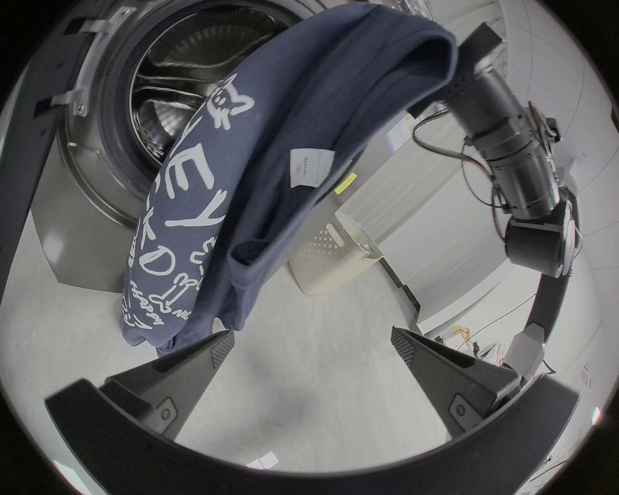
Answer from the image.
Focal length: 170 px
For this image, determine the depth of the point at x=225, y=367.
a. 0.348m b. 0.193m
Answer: a. 0.348m
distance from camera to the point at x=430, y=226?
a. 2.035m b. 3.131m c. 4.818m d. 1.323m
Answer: a. 2.035m
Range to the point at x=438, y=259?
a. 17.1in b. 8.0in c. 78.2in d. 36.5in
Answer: c. 78.2in
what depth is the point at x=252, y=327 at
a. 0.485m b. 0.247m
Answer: a. 0.485m
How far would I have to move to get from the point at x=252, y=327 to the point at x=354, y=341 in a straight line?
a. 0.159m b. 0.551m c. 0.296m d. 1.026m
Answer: b. 0.551m
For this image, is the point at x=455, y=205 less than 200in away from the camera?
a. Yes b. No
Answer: a. Yes
